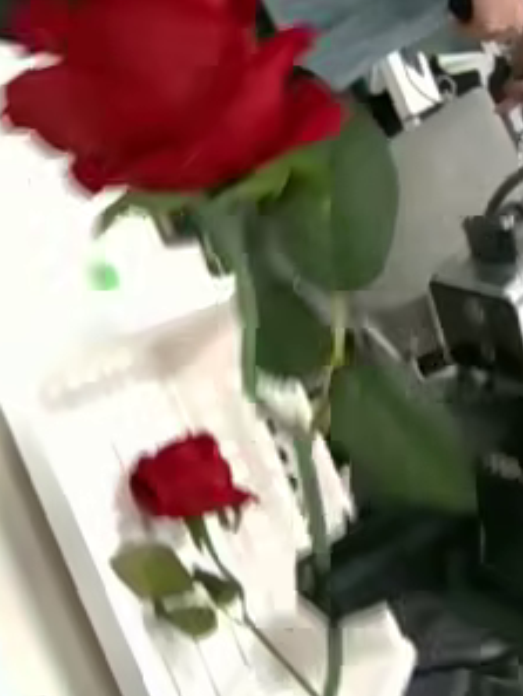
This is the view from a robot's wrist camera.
closer one (pixel (496, 411), pixel (132, 537)) = Pixel (496, 411).
pixel (155, 289) distance from viewpoint = 86 cm.
measured depth of pixel (428, 676) = 317 cm.
farther object (pixel (59, 432) | pixel (481, 268)) = Pixel (59, 432).
pixel (214, 608) depth (from camera) = 68 cm.
